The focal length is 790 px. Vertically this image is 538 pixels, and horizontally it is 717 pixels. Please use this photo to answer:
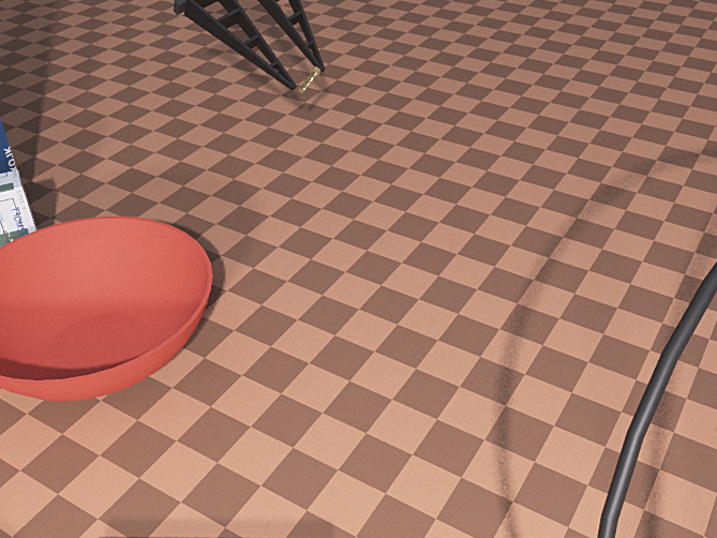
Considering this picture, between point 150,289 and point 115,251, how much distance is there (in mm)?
43

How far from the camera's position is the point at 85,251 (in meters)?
0.616

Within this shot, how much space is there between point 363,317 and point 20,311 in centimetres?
25.5

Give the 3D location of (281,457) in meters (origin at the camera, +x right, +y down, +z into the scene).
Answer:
(-0.049, 0.119, 0.500)

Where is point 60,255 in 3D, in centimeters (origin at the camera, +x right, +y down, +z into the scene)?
(-23.0, -1.0, 61.0)

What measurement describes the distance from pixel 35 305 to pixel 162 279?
0.311 ft

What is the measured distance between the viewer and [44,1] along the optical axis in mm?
1168

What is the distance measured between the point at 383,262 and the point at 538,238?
0.138m

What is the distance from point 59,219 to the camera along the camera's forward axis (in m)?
0.716

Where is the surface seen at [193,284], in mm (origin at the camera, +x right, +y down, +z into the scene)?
(-122, 12, 585)

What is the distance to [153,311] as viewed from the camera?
0.603 metres

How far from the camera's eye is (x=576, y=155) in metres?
0.791

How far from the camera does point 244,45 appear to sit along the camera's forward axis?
661 mm

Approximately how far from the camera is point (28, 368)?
557 mm

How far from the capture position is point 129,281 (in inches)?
24.29

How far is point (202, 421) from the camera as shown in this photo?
1.720 ft
